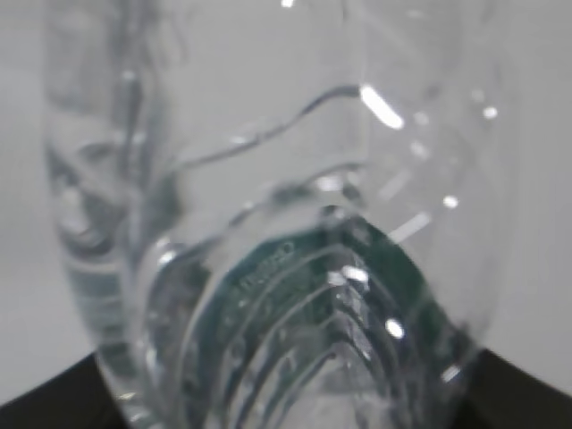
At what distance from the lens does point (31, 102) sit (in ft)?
0.966

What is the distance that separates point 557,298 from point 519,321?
0.093ft

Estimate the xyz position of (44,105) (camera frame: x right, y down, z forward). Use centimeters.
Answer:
(-16.6, -6.3, 30.1)

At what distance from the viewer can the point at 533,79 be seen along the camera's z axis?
12.15 inches

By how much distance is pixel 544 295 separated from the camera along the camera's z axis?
30.0cm

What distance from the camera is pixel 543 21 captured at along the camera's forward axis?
307 millimetres

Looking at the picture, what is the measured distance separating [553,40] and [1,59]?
362 mm

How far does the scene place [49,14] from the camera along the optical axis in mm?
292

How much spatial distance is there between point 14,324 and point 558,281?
37.7 centimetres

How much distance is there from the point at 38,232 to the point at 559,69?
1.252 ft

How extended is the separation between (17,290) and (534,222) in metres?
0.362

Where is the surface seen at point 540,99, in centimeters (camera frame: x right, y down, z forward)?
(17.4, -6.8, 30.5)

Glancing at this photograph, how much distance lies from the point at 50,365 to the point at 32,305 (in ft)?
0.191

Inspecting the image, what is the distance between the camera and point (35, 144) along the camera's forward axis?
302 millimetres

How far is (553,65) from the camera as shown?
0.303 metres

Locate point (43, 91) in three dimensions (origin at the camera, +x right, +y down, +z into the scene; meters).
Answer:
(-0.166, -0.073, 0.299)

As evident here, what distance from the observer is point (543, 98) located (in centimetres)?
30.4

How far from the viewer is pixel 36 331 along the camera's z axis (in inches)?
12.98
